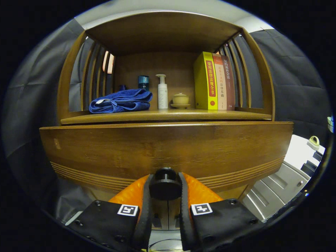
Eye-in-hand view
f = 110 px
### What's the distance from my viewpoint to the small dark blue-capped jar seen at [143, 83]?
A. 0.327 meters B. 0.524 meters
B.

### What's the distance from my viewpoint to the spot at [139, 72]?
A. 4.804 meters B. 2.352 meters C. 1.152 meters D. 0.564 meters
D.

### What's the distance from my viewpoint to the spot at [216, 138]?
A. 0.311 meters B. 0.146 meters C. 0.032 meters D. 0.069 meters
B.

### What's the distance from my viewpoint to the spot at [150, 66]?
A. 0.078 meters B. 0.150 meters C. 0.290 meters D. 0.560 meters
D.

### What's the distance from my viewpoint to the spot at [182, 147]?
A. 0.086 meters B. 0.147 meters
B.

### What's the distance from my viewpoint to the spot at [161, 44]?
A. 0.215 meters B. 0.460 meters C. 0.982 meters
B.

